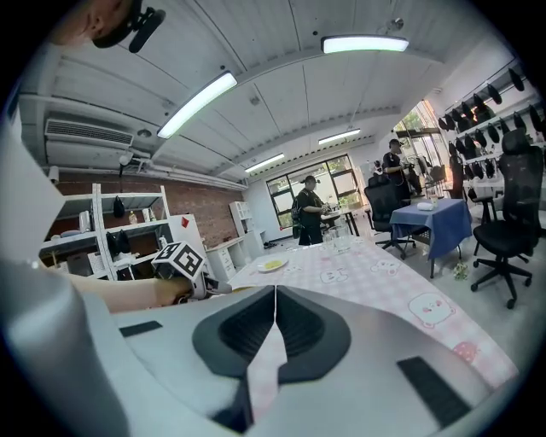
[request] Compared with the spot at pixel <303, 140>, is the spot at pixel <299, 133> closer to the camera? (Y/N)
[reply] Y.
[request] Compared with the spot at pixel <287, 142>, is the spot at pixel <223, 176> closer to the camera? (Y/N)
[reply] N.
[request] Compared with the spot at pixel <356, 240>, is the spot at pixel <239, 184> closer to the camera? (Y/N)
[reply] N.
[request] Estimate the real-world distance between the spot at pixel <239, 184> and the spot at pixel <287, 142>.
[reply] 2.29 m.
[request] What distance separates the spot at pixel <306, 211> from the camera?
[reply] 2.16 m.
